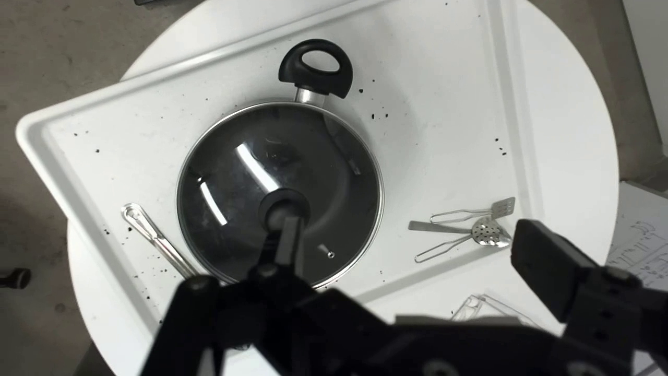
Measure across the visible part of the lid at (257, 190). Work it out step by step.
Physical size ≈ 25.5 cm
Edge pixels: (178, 187), (380, 197)
Size in pixels = √((380 − 178)² + (197 − 187)²) = 202 px
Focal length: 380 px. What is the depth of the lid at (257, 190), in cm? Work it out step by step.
Depth = focal length × physical size / size in pixels = 380 × 25.5 / 202 = 48.0 cm
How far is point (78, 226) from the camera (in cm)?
53.8
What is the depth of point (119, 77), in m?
1.224
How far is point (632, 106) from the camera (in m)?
1.404
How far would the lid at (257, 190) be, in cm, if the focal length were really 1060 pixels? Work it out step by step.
Depth = focal length × physical size / size in pixels = 1060 × 25.5 / 202 = 133.8 cm
